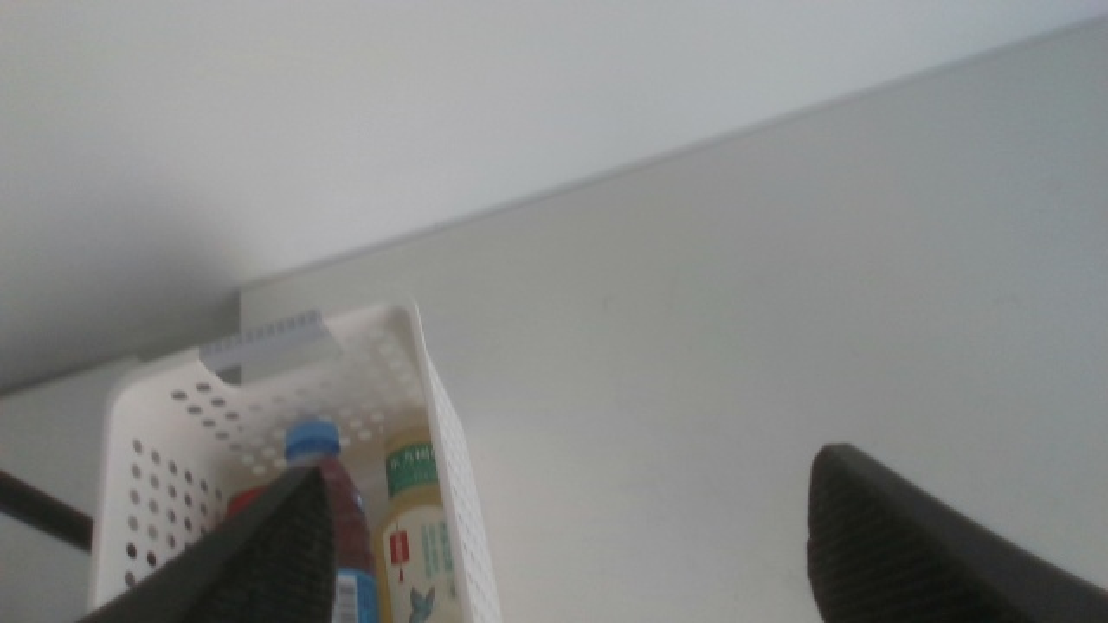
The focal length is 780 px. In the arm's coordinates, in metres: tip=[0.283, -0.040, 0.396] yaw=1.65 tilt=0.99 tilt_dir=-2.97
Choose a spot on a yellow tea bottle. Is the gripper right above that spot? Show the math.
Yellow tea bottle: pixel (416, 545)
Going straight down, the gripper lands: below the image
Offset right in the image ≈ -0.130 m
Offset up in the image ≈ 0.108 m
Image right, in the arm's axes = (cos(yaw), sin(yaw)) = (cos(1.65), sin(1.65)) = (-0.079, 0.997)
Image up, in the arm's axes = (-sin(yaw), cos(yaw)) = (-0.997, -0.079)
Move = offset right × image right + offset up × image up = -0.130 × (-0.079, 0.997) + 0.108 × (-0.997, -0.079) = (-0.097, -0.138) m
New position = tip + move = (0.283, -0.040) + (-0.097, -0.138) = (0.186, -0.178) m
Distance to move = √((-0.097)² + (-0.138)²) = 0.169 m
Lined up (within 0.02 m)? 0.169 ≥ 0.02, so no
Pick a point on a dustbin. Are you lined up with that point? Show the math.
Dustbin: pixel (440, 431)
Going straight down, the gripper lands: below the image
Offset right in the image ≈ -0.096 m
Offset up in the image ≈ 0.138 m
Image right, in the arm's axes = (cos(yaw), sin(yaw)) = (cos(1.65), sin(1.65)) = (-0.079, 0.997)
Image up, in the arm's axes = (-sin(yaw), cos(yaw)) = (-0.997, -0.079)
Move = offset right × image right + offset up × image up = -0.096 × (-0.079, 0.997) + 0.138 × (-0.997, -0.079) = (-0.130, -0.107) m
New position = tip + move = (0.283, -0.040) + (-0.130, -0.107) = (0.153, -0.147) m
Distance to move = √((-0.130)² + (-0.107)²) = 0.168 m
Lined up (within 0.02 m)? 0.168 ≥ 0.02, so no
